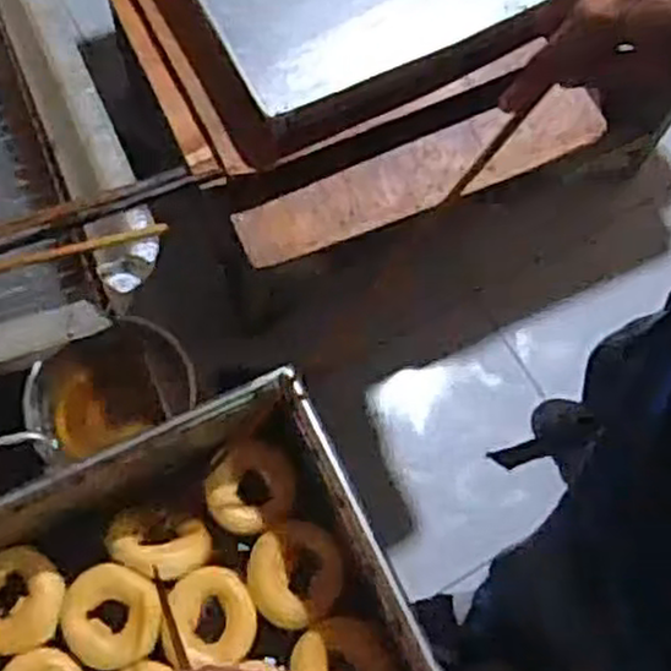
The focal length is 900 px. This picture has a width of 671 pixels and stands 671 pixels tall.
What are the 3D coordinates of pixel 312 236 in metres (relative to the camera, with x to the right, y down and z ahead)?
(-0.022, -0.096, 0.851)

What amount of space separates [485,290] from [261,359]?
1.459 ft

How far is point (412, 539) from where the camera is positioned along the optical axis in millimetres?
1469

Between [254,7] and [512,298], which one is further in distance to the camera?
[512,298]

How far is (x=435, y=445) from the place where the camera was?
5.100 ft

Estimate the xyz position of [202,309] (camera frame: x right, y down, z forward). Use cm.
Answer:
(-22.2, -4.8, 149.1)

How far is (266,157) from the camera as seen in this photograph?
826mm

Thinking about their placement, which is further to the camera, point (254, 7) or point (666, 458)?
point (254, 7)

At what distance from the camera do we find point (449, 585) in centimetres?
144.8

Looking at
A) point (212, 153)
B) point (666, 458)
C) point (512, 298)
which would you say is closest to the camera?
point (666, 458)

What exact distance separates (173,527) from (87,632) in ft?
0.323

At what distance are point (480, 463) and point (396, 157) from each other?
78.5 cm

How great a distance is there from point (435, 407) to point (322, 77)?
2.706 ft

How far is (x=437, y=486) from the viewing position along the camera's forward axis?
152.2cm

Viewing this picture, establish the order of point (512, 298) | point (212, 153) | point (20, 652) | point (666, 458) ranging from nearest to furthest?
point (666, 458) → point (20, 652) → point (212, 153) → point (512, 298)

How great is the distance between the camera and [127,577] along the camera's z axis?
0.721m

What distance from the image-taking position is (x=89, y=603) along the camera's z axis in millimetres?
714

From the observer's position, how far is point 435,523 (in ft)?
4.880

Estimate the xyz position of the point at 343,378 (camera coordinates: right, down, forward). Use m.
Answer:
(0.011, 0.069, 1.566)

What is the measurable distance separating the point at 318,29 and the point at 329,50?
0.030m

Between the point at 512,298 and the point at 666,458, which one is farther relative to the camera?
the point at 512,298

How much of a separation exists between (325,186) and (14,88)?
13.21 inches

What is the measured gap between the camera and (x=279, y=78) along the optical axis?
85.9 centimetres
